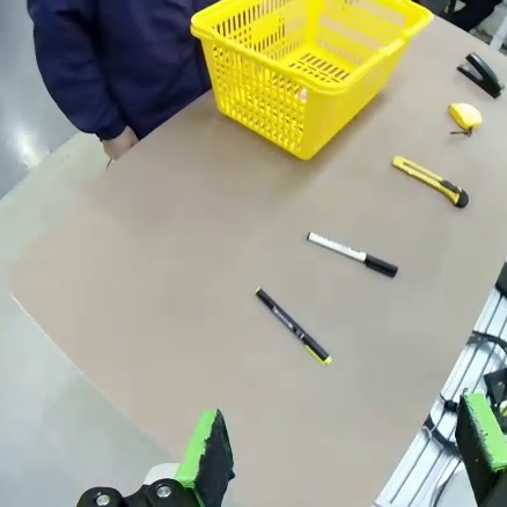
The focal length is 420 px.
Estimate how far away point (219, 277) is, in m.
0.549
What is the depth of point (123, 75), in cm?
68.9
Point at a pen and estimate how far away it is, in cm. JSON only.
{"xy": [294, 328], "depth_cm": 53.2}
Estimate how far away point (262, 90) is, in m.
0.543
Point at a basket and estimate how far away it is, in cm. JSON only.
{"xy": [307, 60], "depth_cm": 76.7}
